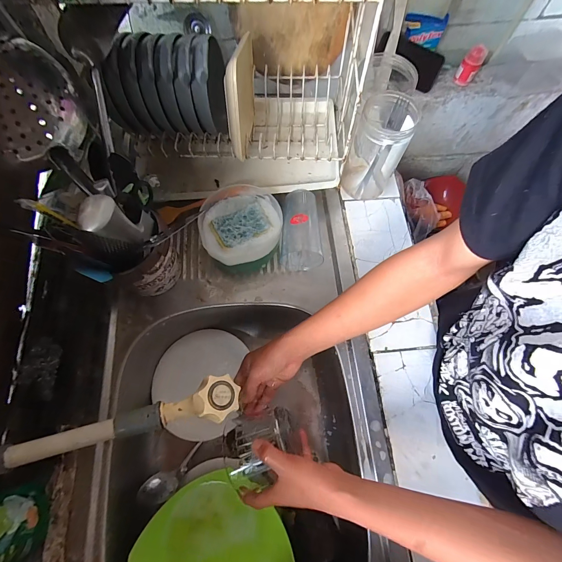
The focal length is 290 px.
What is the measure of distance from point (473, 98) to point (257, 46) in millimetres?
543

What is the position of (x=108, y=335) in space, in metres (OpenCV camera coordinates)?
(-0.292, 0.093, 0.497)

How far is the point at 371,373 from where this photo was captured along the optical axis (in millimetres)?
480

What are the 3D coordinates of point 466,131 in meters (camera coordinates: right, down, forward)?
(0.525, -0.422, 0.832)

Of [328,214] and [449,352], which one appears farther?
[328,214]

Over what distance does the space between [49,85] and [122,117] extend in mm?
140

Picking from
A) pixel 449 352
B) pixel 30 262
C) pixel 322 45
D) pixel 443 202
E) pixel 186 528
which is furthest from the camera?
pixel 443 202

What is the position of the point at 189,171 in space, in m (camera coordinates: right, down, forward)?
(-0.189, -0.226, 0.606)

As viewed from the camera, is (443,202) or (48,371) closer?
(48,371)

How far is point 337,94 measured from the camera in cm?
63.6

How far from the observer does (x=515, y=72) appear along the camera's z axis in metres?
0.728

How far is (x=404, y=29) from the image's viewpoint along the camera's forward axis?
668 mm

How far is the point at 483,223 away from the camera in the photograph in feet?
0.839

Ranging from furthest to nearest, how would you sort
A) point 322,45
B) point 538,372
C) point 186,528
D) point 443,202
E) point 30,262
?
point 443,202, point 322,45, point 30,262, point 186,528, point 538,372

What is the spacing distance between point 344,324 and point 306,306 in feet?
0.459

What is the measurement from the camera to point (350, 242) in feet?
1.836

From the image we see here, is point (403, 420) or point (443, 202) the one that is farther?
point (443, 202)

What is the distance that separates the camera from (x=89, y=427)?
0.343 meters

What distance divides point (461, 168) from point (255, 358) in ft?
3.154

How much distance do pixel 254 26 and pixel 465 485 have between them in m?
0.893

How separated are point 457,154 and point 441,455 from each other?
0.866 m

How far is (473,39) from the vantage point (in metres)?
0.712

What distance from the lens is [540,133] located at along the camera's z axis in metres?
0.208
